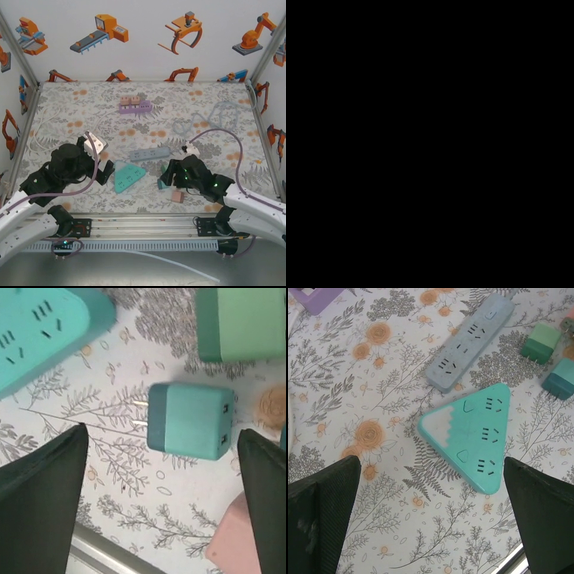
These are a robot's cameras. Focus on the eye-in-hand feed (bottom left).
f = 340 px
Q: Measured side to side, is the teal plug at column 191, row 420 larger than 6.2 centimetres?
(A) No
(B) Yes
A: A
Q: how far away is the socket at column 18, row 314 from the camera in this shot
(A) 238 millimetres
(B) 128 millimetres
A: A
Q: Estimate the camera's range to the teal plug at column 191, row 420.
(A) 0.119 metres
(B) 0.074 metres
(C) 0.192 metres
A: C
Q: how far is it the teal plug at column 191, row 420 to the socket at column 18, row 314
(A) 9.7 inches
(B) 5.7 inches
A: B
